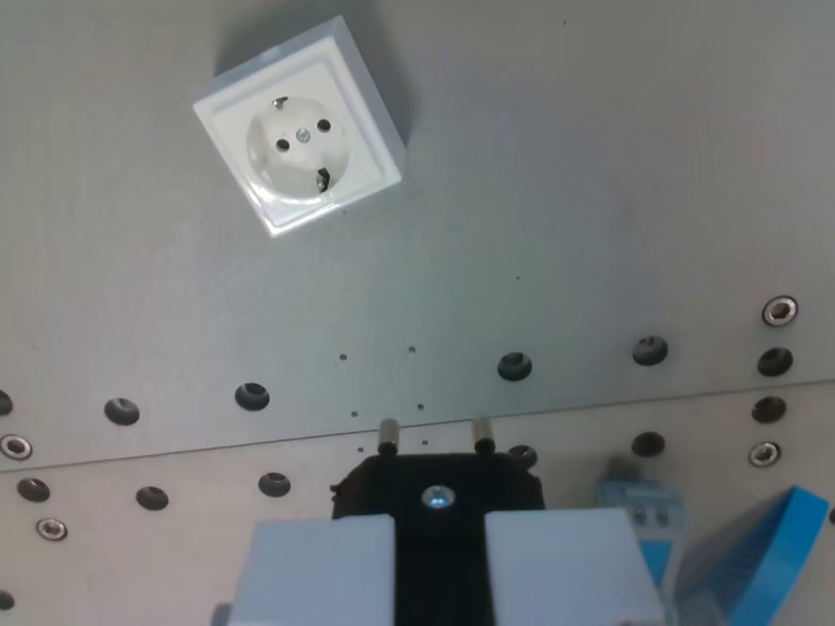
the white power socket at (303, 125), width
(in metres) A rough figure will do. About 0.07 metres across.
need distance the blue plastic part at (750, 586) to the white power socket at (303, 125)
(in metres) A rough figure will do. My estimate is 0.36 metres.
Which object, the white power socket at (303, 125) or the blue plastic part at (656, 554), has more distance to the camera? The blue plastic part is deeper.
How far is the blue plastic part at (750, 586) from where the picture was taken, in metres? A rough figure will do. That's 0.46 metres.
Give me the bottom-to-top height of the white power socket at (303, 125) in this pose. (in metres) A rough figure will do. It's 0.05 metres tall.
